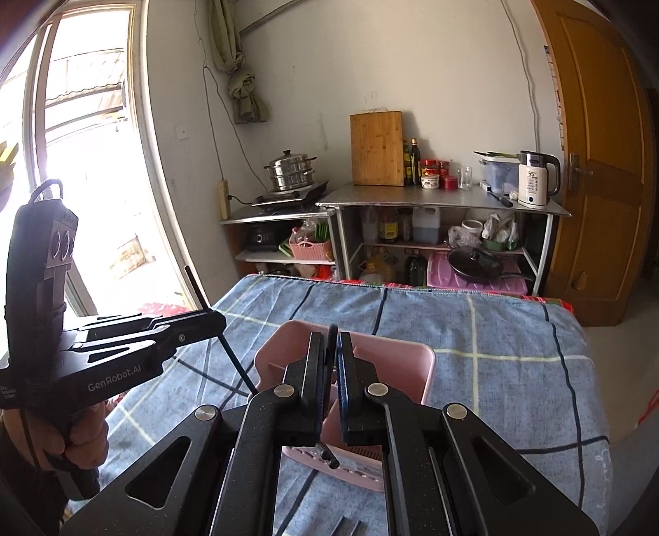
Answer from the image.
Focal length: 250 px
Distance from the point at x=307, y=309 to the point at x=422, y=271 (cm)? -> 113.0 centimeters
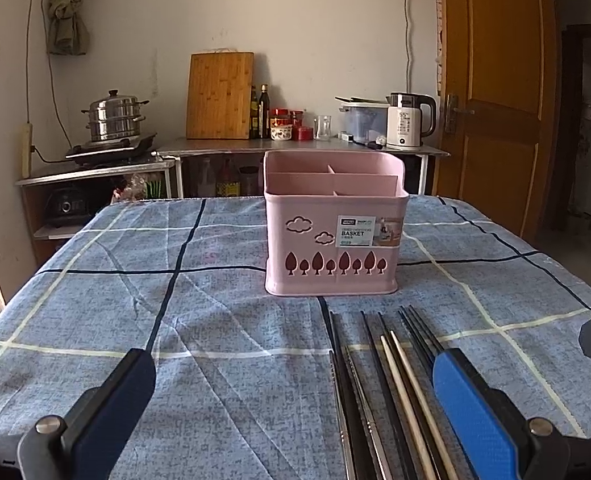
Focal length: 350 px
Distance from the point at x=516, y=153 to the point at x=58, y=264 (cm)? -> 189.4 centimeters
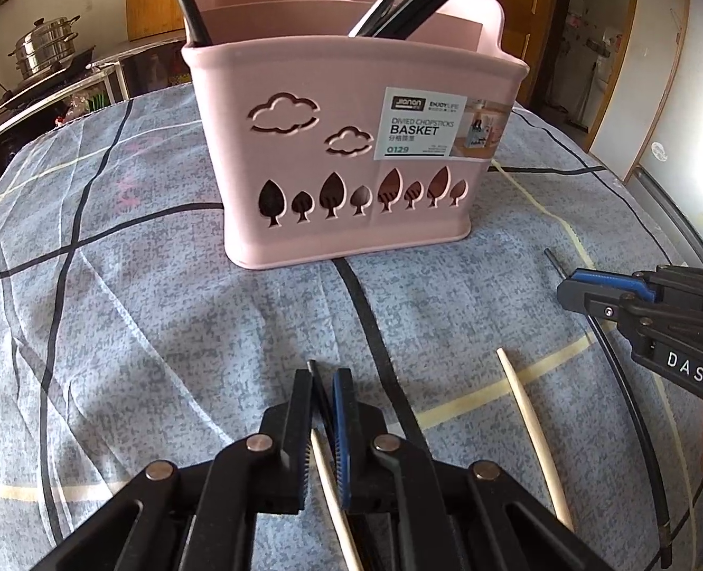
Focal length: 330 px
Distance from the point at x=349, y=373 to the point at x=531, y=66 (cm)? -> 192.0 centimeters
